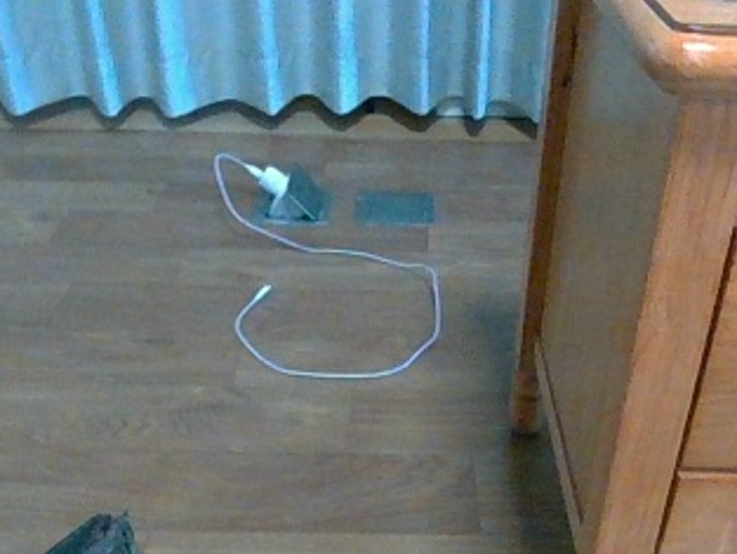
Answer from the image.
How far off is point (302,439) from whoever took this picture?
I'd say 95.7 cm.
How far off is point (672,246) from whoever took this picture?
I'd say 44.0 cm.
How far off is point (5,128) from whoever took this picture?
I'd say 168.6 cm.
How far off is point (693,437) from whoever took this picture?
I'd say 49.7 cm.
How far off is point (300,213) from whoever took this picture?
I'd say 140.1 cm.
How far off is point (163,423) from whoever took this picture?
I'd say 97.9 cm.
